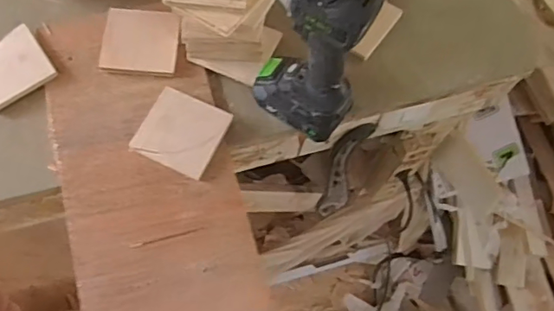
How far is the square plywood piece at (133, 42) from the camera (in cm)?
72.4
